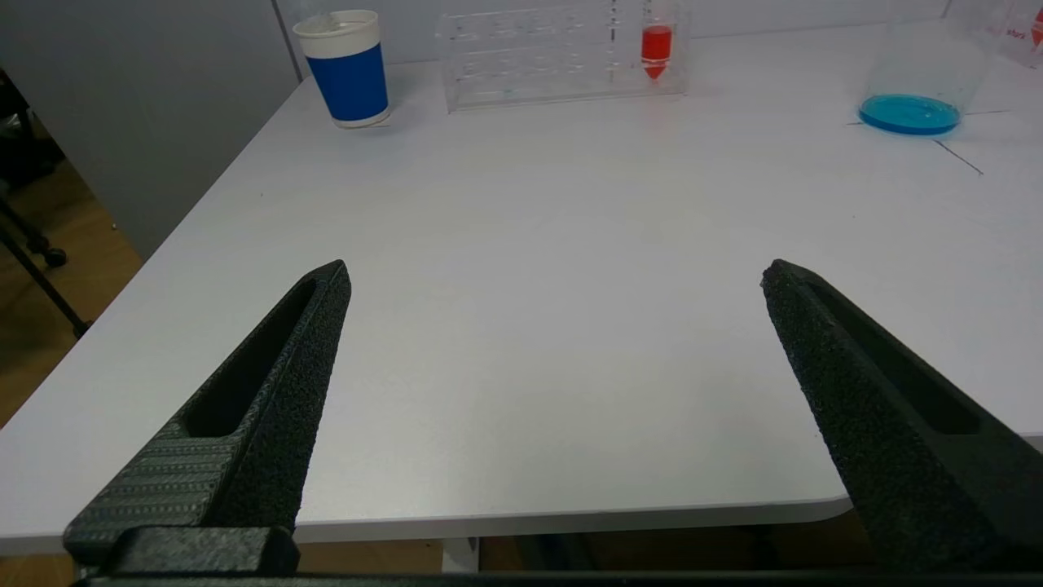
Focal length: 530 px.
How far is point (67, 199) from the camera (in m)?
2.276
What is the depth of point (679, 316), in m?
0.294
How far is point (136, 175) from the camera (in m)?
0.867
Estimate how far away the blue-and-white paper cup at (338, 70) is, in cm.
49.4
